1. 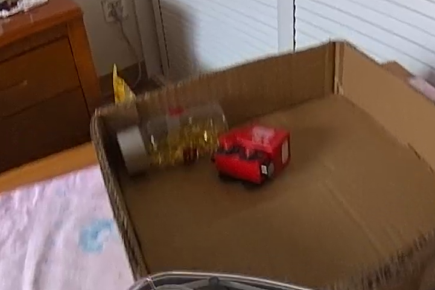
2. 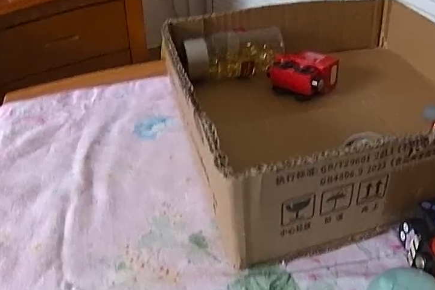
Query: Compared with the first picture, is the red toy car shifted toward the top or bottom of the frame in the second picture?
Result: top
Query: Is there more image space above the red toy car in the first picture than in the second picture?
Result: yes
